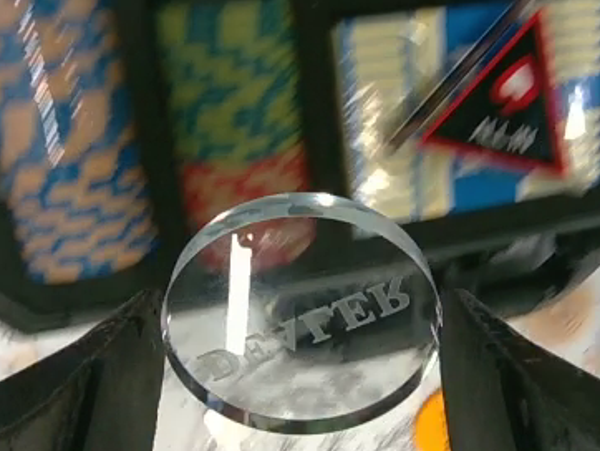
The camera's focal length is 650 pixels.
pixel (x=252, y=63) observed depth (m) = 0.182
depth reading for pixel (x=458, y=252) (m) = 0.231
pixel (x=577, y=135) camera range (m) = 0.215
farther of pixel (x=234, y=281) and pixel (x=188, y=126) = pixel (x=188, y=126)
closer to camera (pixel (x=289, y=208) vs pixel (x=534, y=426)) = pixel (x=534, y=426)
